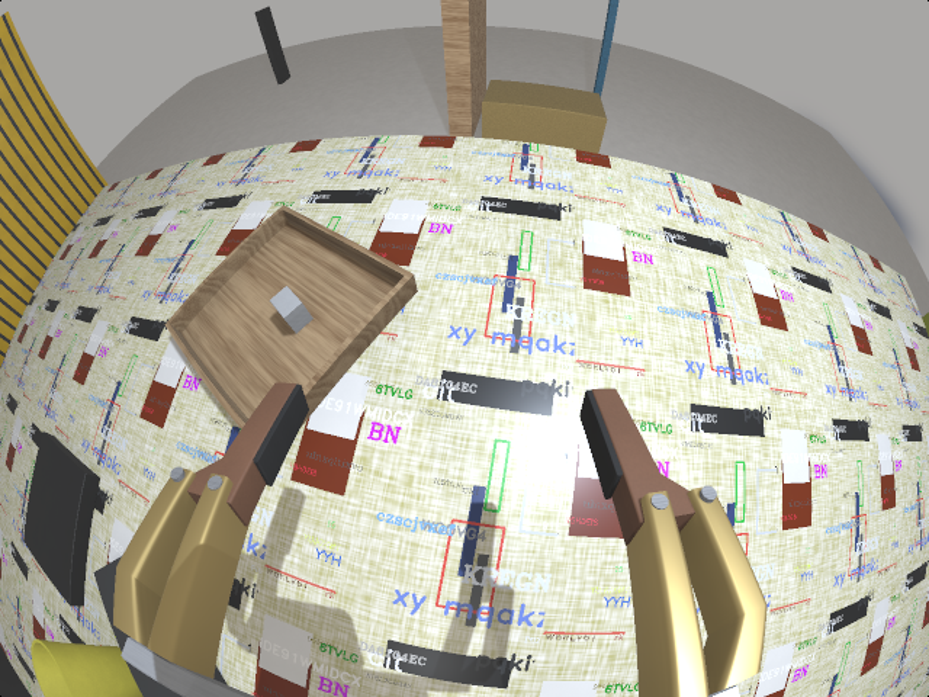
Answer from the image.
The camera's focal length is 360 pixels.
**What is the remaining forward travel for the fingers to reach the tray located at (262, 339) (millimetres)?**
~138 mm

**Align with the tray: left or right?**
left

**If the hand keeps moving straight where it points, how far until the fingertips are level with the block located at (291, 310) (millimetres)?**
~134 mm

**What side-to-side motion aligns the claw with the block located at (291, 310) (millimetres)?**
left by 125 mm

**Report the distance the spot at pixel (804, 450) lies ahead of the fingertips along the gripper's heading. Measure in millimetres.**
~45 mm

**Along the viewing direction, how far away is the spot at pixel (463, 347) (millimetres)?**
~261 mm

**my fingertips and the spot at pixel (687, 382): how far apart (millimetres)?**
~220 mm

